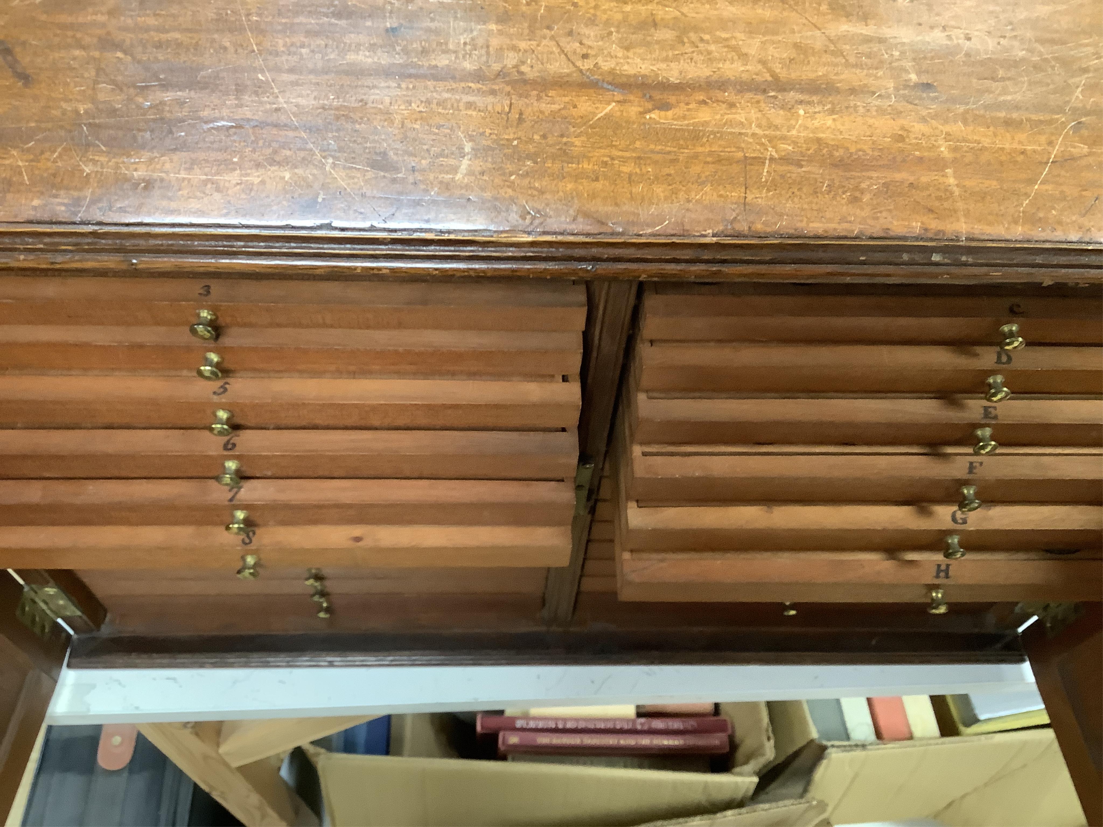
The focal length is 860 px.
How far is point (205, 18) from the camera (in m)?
0.427
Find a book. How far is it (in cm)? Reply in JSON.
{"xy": [599, 724], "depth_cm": 74.9}
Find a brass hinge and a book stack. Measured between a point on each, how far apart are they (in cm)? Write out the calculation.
Brass hinge: at (1050, 614), depth ≈ 60.9 cm
Book stack: at (612, 737), depth ≈ 74.8 cm
Difference across the image ≈ 33.1 cm
Depth difference = 74.8 − 60.9 = 13.9 cm
Total distance = √(difference across the image² + depth difference²) = √(33.1² + 13.9²) = 35.9 cm
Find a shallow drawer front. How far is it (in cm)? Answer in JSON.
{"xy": [332, 583], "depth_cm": 59.4}
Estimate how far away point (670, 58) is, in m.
0.430
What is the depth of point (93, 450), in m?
0.453
